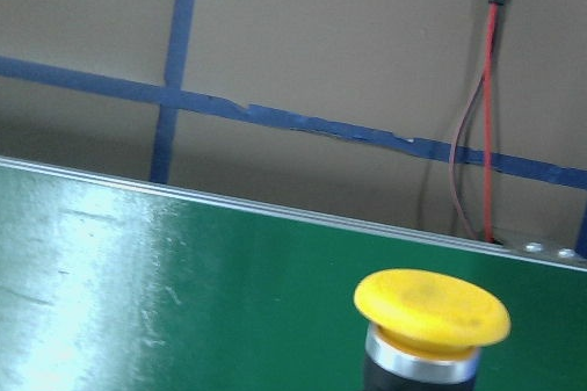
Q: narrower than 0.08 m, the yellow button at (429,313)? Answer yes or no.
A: Yes
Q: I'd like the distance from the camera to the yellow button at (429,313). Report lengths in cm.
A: 14.0 cm, roughly.
